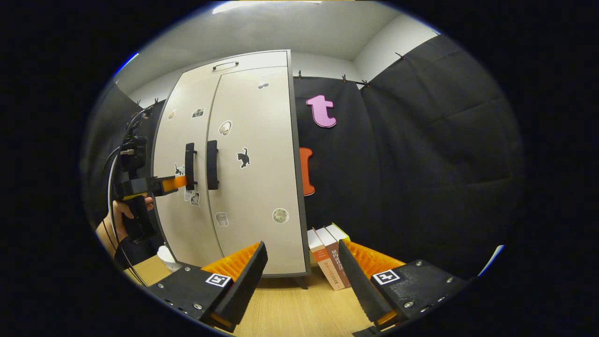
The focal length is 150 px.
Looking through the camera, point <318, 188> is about 86.5 cm away.
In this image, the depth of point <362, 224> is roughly 85.6 cm.
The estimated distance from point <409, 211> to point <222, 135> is 96.7 cm.
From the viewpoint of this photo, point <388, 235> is 77.6 cm away.
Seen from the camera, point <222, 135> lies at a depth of 37.7 cm.
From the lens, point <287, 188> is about 38.5 cm away.
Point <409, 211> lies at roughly 65.7 cm from the camera.
